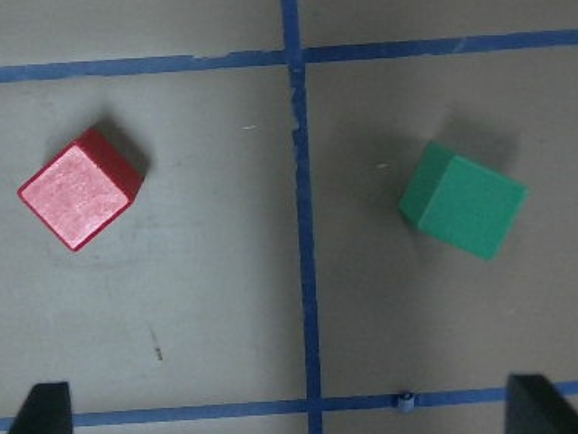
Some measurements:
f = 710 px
The arm nudges the red block at (89, 183) directly toward the green cube at (463, 204). In which image direction does the red block at (89, 183) move, left or right? -> Right
Starting above the green cube at (463, 204), does the gripper need to move left in the image to reach the red block at (89, 183)? -> Yes
